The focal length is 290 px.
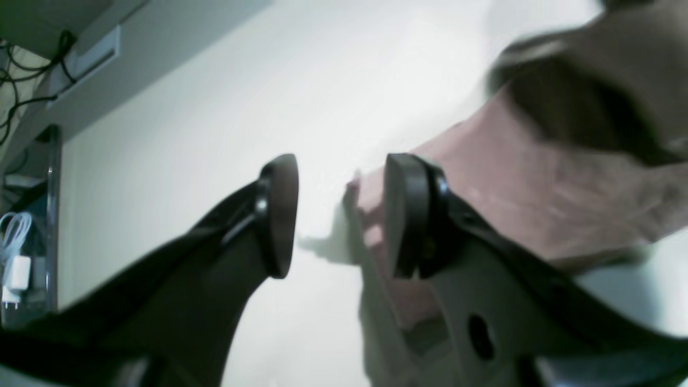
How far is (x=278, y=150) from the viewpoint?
0.331 meters

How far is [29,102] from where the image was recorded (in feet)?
2.125

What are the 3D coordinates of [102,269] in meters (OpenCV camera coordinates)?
(-0.368, 0.108, 0.430)

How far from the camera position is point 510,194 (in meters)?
0.222

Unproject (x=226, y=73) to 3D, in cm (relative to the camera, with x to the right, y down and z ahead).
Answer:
(-16.5, -16.4, 38.8)

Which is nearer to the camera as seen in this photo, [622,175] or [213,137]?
[622,175]

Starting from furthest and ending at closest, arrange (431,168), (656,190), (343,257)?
(343,257)
(656,190)
(431,168)

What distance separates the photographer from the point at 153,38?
47.7cm

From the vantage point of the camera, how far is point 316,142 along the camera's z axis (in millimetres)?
311

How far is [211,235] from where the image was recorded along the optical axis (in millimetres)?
74

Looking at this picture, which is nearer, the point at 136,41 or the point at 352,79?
the point at 352,79

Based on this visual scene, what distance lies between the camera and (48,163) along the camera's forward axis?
52.0 cm

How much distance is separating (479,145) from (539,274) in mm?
195

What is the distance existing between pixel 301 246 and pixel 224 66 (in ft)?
0.899

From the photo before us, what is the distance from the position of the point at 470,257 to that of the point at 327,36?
12.78 inches

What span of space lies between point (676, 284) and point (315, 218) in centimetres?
26.7

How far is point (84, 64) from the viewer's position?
1.832ft

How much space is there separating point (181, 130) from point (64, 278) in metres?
0.328

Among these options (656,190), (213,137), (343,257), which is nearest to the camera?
(656,190)

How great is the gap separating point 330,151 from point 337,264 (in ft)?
0.372

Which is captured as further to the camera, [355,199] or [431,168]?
[355,199]

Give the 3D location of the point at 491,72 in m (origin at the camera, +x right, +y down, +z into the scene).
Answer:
(0.120, -0.105, 0.246)

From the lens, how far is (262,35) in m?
0.372
